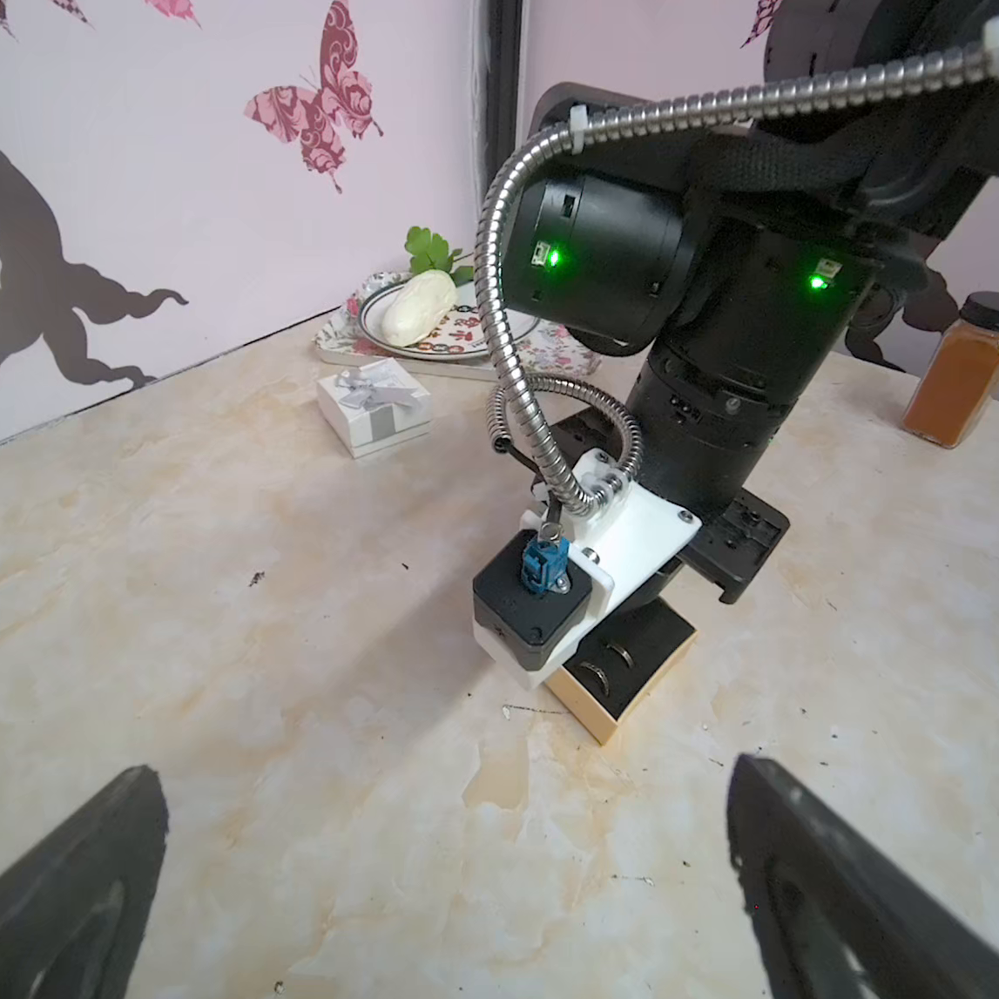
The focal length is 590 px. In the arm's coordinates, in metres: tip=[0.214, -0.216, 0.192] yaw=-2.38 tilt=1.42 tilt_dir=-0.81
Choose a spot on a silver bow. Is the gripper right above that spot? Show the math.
Silver bow: pixel (373, 395)
Spot straight below the gripper: below the picture
Gap right in the picture ~ -0.058 m
Gap up in the picture ~ 0.373 m
Picture right, in the arm's axes = (cos(yaw), sin(yaw)) = (cos(-2.38), sin(-2.38)) = (-0.724, -0.690)
Picture up, in the arm's axes = (-sin(yaw), cos(yaw)) = (0.690, -0.724)
Move = gap right * picture right + gap up * picture up = -0.058 * (-0.724, -0.690) + 0.373 * (0.690, -0.724) = (0.299, -0.230) m
Goal = tip + move = (0.214, -0.216) + (0.299, -0.230) = (0.513, -0.446) m
Distance to move = sqrt(0.299**2 + (-0.230)**2) = 0.377 m
Lined up (within 0.02 m)? 0.377 >= 0.02, so no
